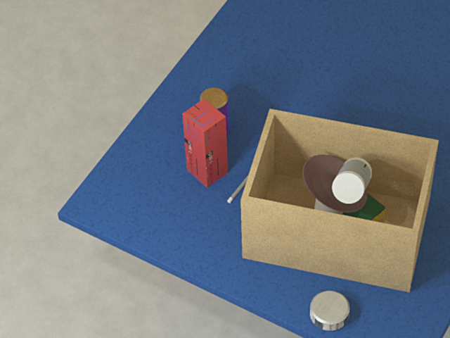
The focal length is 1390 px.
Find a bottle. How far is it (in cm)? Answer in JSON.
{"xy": [352, 180], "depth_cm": 297.1}
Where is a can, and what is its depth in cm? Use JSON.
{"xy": [330, 310], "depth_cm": 299.8}
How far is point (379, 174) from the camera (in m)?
3.169
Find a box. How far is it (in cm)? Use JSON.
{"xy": [205, 142], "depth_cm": 311.9}
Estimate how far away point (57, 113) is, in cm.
420.1
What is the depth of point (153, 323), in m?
3.742
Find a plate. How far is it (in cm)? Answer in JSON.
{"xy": [323, 179], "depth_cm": 310.5}
